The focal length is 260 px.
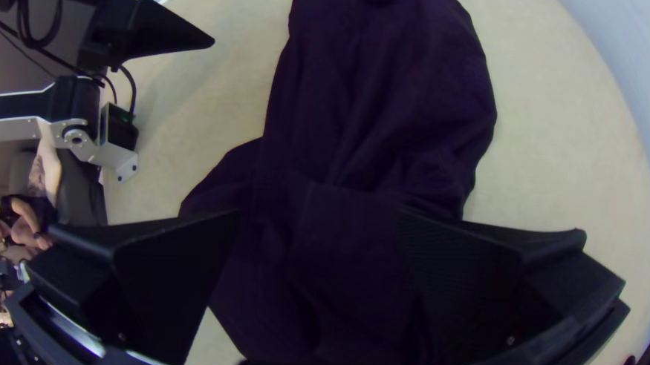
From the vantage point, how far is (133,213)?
264 millimetres

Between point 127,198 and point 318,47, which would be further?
point 127,198

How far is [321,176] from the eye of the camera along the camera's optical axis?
0.646 ft

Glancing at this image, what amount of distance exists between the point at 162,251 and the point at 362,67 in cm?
20.5

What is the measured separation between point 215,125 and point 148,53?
5.05 inches

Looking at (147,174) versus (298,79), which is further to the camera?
(147,174)

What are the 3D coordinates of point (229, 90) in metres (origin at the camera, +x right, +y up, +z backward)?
(-0.106, 0.099, -0.254)

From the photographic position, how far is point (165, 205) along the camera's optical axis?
25.2 centimetres

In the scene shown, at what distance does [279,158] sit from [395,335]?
0.17m

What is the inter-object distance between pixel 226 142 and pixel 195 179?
0.05m

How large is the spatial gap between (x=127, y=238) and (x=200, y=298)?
0.133 feet

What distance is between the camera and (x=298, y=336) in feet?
0.53

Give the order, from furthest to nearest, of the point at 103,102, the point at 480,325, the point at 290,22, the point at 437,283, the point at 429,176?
the point at 103,102 > the point at 290,22 > the point at 429,176 > the point at 437,283 > the point at 480,325

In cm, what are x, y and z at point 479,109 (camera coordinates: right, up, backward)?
(12.5, 5.5, -17.2)

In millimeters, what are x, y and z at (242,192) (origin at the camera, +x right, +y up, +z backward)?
(-66, -9, -199)

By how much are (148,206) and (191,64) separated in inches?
7.52

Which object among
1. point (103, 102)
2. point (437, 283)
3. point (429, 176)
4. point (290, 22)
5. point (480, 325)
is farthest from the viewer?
point (103, 102)

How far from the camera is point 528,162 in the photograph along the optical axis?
18.1cm

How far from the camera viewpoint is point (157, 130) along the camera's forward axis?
0.891ft

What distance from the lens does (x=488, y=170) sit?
0.623 ft

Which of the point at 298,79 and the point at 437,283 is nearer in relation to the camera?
the point at 437,283

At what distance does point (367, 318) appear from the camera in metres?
0.17

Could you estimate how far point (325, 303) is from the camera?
173 mm
